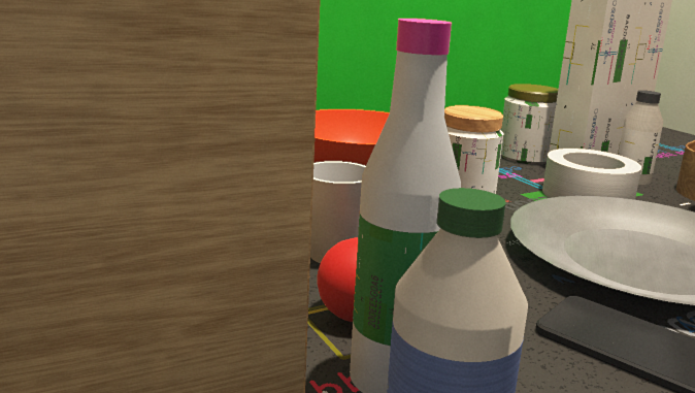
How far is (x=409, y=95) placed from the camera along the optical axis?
1.173 feet

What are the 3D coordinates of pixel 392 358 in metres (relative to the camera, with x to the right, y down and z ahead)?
(0.022, 0.078, 0.310)

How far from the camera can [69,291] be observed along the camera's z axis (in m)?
0.309

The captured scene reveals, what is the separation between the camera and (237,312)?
35.1cm

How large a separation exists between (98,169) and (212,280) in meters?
0.082

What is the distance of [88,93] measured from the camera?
28.4 cm

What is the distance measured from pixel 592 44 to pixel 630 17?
81 millimetres

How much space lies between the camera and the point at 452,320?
0.911 feet

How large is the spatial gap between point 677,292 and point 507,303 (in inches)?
14.05

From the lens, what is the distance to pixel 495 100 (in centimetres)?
126.2

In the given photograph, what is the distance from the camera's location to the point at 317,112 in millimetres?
894

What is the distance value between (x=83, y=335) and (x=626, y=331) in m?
0.379

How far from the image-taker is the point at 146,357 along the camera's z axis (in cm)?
33.7

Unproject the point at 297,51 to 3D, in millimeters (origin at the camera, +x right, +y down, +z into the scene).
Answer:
(-25, -72, 317)

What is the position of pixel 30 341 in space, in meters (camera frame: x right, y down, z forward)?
(-0.148, 0.068, 0.309)

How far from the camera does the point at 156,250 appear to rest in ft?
1.051
